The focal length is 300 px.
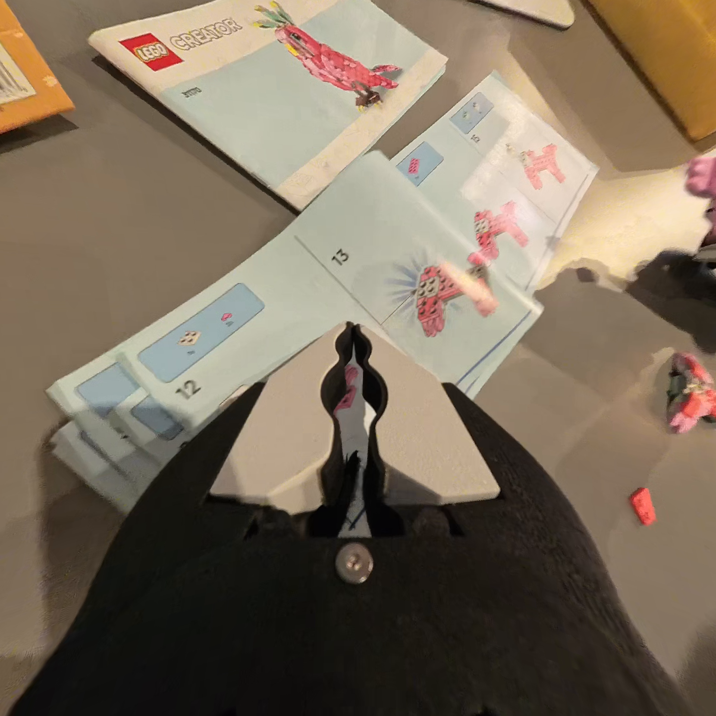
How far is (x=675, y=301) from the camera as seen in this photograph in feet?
0.826

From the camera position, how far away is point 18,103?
12.1cm

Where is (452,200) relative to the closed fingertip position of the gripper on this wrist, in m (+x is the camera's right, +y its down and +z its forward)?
(0.063, -0.090, 0.048)

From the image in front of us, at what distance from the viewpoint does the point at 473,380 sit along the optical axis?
0.507ft

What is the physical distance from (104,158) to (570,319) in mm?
282

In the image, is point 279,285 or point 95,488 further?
point 279,285

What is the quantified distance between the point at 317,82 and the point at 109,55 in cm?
10.9

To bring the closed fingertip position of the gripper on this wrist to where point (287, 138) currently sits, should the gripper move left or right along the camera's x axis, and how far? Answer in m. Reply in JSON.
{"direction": "left", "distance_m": 0.040}

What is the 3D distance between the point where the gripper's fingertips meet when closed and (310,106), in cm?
14.7

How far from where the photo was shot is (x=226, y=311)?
137 mm

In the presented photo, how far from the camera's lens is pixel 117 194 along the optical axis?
139 millimetres

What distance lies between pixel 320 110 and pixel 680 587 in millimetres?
358

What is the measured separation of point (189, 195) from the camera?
14.9cm

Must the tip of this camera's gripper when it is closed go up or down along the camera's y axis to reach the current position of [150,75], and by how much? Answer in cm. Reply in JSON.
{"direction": "up", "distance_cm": 12.7}

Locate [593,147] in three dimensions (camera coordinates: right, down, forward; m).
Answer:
(0.218, -0.194, 0.277)

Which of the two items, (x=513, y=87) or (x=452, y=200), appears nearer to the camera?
(x=452, y=200)

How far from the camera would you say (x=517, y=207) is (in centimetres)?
22.0

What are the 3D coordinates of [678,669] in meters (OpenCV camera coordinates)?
(0.172, 0.167, 0.161)

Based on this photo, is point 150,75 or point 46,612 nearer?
point 46,612

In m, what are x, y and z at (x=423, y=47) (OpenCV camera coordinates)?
(0.050, -0.240, 0.233)

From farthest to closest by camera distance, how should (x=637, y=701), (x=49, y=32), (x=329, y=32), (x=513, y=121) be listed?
(x=513, y=121)
(x=329, y=32)
(x=49, y=32)
(x=637, y=701)

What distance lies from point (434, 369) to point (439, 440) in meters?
0.079

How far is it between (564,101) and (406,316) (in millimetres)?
309

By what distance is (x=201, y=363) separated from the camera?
0.129 meters

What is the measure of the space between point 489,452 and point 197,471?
0.227 ft

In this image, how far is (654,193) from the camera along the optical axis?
0.949 ft

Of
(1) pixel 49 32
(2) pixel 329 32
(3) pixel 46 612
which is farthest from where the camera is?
(2) pixel 329 32
